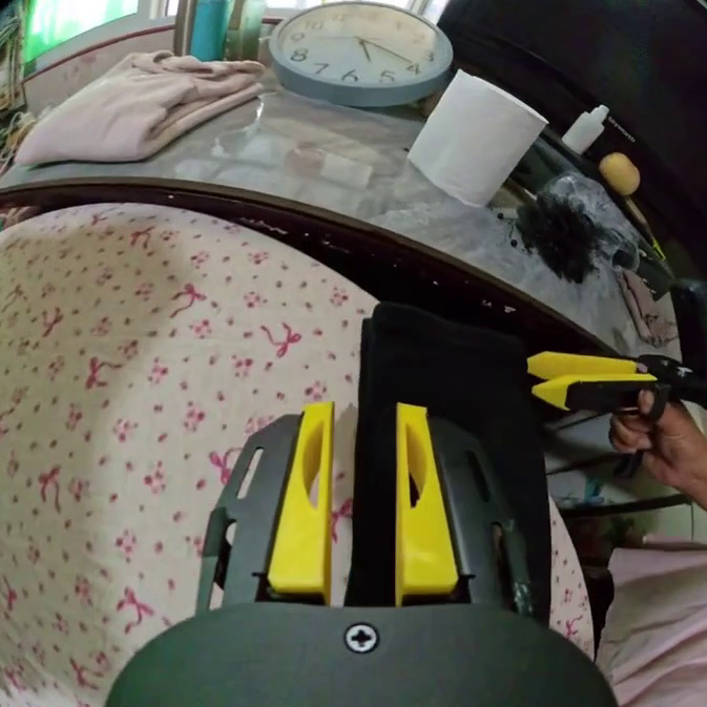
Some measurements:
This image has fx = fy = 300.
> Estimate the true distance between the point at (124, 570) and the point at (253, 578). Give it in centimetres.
About 18.9 cm
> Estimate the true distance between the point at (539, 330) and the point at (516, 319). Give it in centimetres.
About 3.8 cm
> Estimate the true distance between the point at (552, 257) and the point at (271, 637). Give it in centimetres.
About 46.9 cm
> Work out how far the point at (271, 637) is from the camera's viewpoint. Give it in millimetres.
About 37 mm
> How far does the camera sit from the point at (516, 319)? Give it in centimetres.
About 32.0 cm
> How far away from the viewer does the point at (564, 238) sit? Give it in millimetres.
About 338 mm
